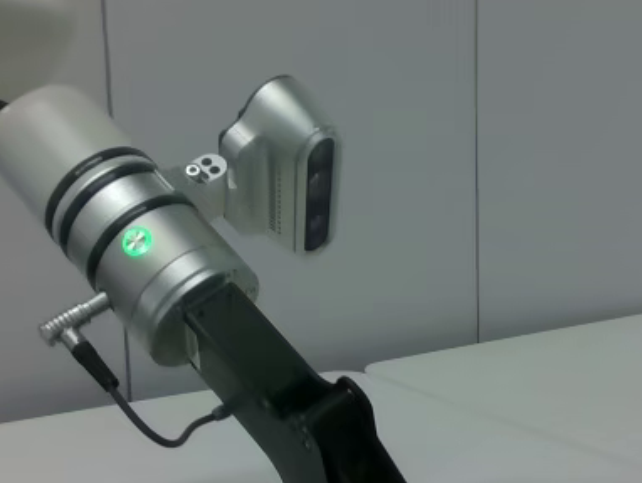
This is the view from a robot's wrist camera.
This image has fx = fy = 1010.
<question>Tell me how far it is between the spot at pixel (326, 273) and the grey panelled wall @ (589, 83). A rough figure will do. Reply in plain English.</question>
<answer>The distance of the spot at pixel (326, 273) from the grey panelled wall @ (589, 83) is about 15 in.</answer>
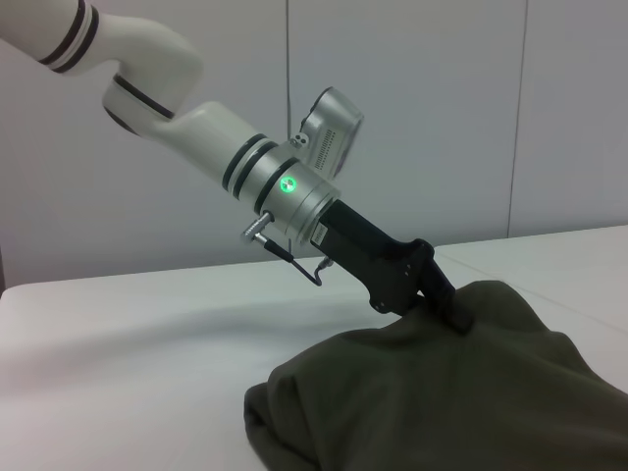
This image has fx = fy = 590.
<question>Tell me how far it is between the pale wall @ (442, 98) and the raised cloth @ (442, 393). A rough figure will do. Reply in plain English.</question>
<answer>The distance of the pale wall @ (442, 98) from the raised cloth @ (442, 393) is about 26 in.</answer>
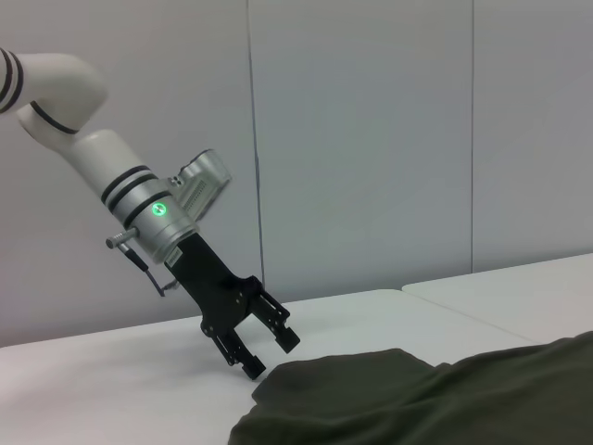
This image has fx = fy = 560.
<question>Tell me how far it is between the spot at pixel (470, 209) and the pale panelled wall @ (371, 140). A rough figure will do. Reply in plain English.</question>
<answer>The distance of the spot at pixel (470, 209) from the pale panelled wall @ (371, 140) is about 9 in.</answer>
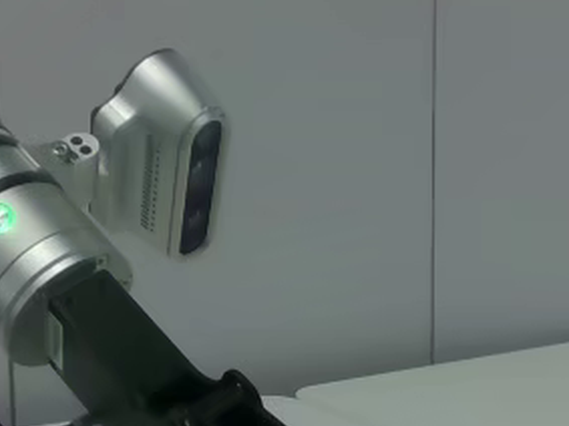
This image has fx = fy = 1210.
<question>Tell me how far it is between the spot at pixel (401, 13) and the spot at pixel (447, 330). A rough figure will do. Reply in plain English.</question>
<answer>The distance of the spot at pixel (401, 13) from the spot at pixel (447, 330) is about 11 in.</answer>
